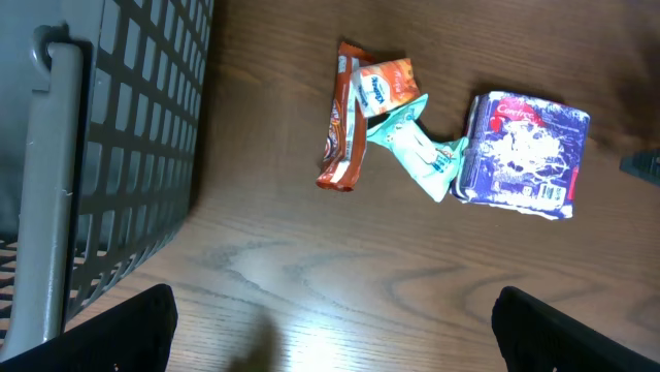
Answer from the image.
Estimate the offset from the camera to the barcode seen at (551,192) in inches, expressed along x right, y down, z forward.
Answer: 9.5, 0.3, 14.4
